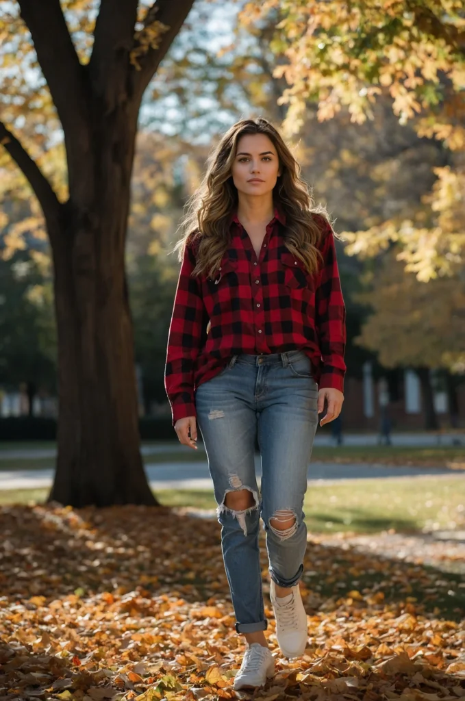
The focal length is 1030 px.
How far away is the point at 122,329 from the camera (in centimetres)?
1207

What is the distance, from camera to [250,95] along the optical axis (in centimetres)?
2205

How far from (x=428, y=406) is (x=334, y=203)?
21.7 metres

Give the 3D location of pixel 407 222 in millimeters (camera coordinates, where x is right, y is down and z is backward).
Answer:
(2649, -1948, -15617)

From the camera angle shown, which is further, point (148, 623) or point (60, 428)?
point (60, 428)

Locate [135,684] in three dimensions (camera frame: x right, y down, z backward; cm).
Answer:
(-43, 147, -455)

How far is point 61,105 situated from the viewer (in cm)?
1141

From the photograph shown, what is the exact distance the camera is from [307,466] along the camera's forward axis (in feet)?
14.1

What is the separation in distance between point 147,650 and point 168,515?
261 inches

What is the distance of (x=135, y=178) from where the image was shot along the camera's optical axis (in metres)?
32.6

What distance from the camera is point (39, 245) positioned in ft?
171

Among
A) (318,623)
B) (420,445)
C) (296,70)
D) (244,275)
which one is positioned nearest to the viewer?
(244,275)

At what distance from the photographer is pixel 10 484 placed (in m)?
21.1

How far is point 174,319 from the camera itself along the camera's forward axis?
4359 millimetres

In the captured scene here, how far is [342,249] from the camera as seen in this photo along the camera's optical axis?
40.3 m

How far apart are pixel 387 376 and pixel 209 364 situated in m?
49.4

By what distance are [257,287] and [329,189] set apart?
23657 mm

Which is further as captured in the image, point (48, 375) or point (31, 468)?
point (48, 375)

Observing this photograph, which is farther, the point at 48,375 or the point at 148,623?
the point at 48,375

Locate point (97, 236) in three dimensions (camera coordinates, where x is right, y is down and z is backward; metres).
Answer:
(-1.55, -1.31, -11.80)

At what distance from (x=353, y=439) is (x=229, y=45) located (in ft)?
96.8

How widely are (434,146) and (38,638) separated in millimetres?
20272

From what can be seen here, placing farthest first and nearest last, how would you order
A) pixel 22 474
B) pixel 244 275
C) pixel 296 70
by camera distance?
pixel 22 474
pixel 296 70
pixel 244 275
